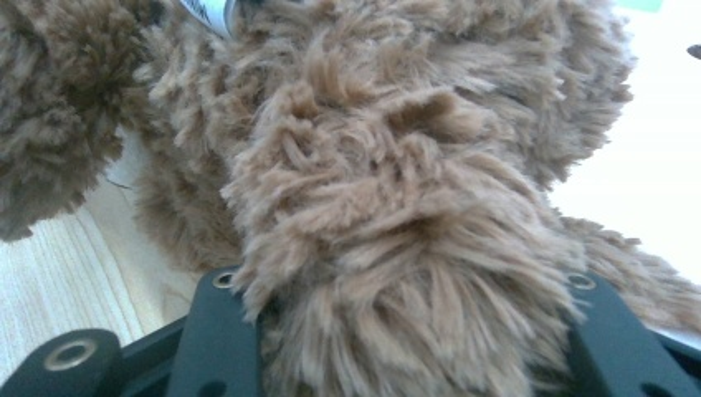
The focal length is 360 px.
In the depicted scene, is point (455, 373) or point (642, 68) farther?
point (642, 68)

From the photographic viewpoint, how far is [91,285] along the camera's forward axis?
148 mm

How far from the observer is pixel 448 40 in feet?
0.247

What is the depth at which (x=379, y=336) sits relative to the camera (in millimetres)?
60

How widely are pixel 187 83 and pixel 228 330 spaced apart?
60mm

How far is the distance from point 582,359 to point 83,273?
0.179 m

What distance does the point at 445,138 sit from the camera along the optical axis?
72 millimetres

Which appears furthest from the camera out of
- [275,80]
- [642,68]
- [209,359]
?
[642,68]

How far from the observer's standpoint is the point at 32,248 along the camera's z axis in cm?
16.5

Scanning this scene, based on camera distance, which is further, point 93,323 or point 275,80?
point 93,323

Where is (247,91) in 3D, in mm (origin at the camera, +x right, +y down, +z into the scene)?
(-23, -24, 81)

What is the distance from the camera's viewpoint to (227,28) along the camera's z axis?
82 millimetres

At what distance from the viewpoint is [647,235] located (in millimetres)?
159

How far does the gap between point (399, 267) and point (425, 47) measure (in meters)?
0.045

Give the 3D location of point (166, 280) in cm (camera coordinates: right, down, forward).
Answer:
(-7.6, 3.4, 14.8)

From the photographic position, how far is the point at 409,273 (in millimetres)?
65

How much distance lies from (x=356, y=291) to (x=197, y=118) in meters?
0.058

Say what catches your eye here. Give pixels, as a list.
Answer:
- label (207, 14)
